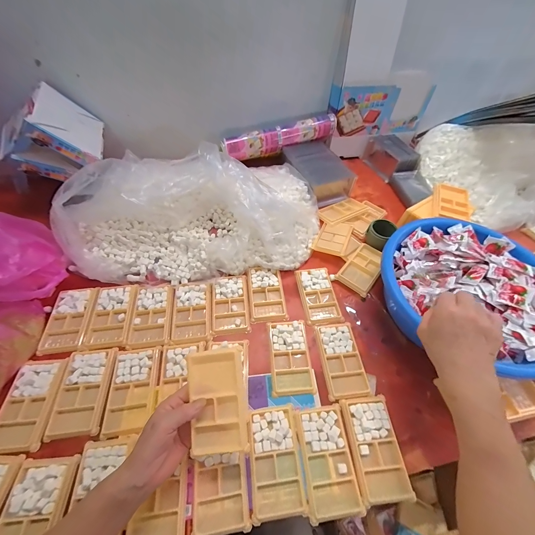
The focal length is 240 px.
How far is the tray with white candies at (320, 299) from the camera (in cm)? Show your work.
Endpoints: (311, 268), (327, 323)
Actual size: about 13.0 cm
Size in the image = sqrt((327 - 311)^2 + (323 - 268)^2) = 57 px
Depth = focal length * actual size / size in the image = 240 * 13.0 / 57 = 54.7 cm
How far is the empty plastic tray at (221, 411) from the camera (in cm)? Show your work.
Endpoints: (216, 350), (220, 454)
Actual size: about 14.9 cm
Size in the image = sqrt((220 - 216)^2 + (454 - 350)^2) = 104 px
Depth = focal length * actual size / size in the image = 240 * 14.9 / 104 = 34.4 cm
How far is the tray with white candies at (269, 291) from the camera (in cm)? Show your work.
Endpoints: (264, 269), (269, 321)
Actual size: about 11.9 cm
Size in the image = sqrt((269 - 264)^2 + (321 - 269)^2) = 52 px
Depth = focal length * actual size / size in the image = 240 * 11.9 / 52 = 54.9 cm
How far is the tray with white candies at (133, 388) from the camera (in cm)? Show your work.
Endpoints: (142, 349), (124, 435)
Actual size: about 15.6 cm
Size in the image = sqrt((142 - 124)^2 + (435 - 349)^2) = 88 px
Depth = focal length * actual size / size in the image = 240 * 15.6 / 88 = 42.5 cm
